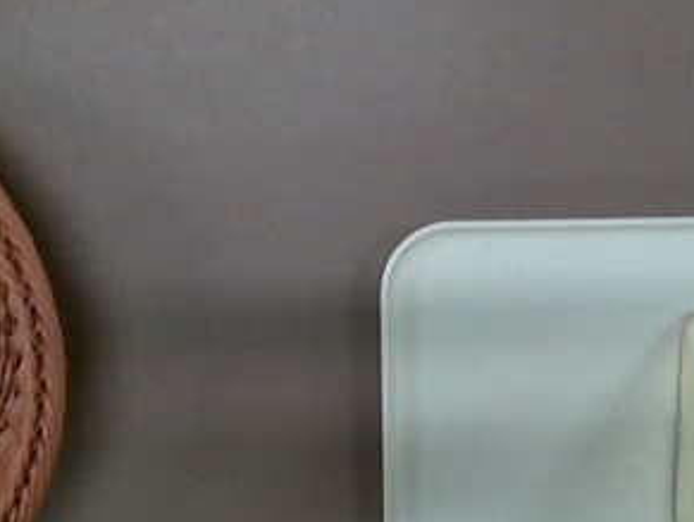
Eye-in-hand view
- What's the z-distance of pixel [447, 482] from the camera?
(A) 195.5 cm
(B) 47.1 cm
(C) 398.4 cm
(D) 96.0 cm
- B
- I want to know how far pixel [296, 518] is from pixel [387, 399].
(A) 14.7 cm
(B) 8.0 cm
- B
- Find the depth of pixel [471, 127].
(A) 87.8 cm
(B) 171.9 cm
(C) 336.6 cm
(D) 44.8 cm
- D
- Estimate how far from the lens pixel [296, 518] is.
(A) 93.5 cm
(B) 362.4 cm
(C) 184.1 cm
(D) 47.5 cm
- D
